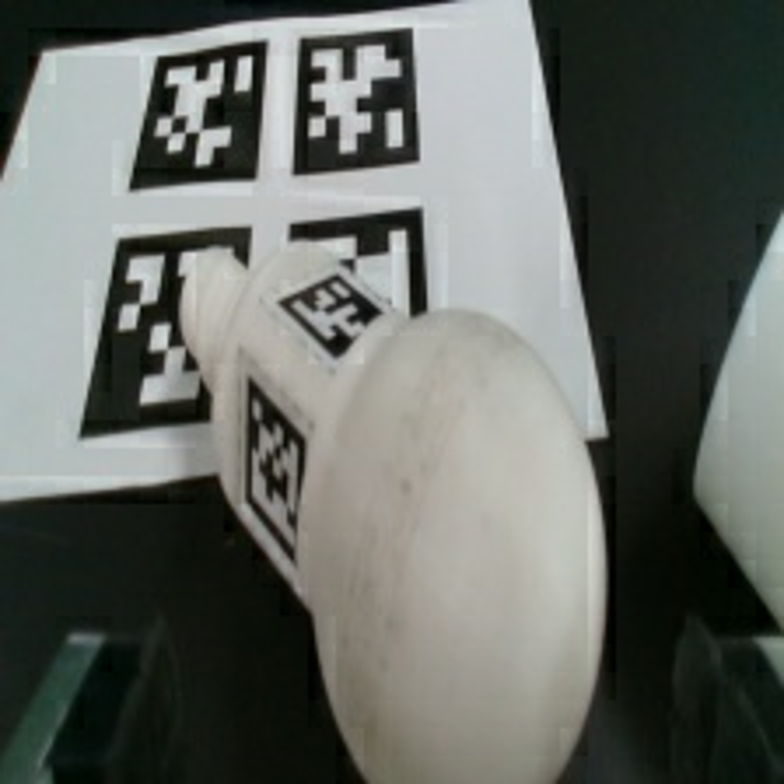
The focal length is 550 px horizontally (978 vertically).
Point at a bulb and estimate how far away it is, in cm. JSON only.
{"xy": [425, 488], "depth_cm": 8.9}
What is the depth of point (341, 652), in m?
0.094
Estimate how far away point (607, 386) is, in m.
0.168
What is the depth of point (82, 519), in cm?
16.0
